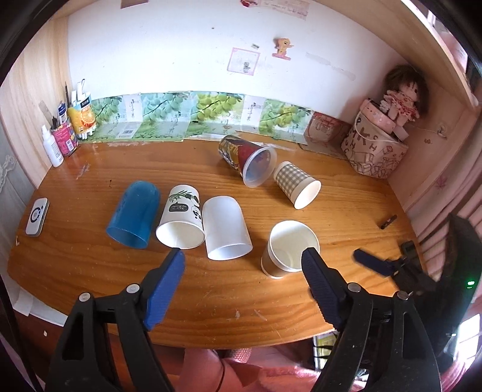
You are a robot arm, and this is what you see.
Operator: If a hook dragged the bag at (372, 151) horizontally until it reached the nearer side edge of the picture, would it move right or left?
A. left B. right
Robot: B
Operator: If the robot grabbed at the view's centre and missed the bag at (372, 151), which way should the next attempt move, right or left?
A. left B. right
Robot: B
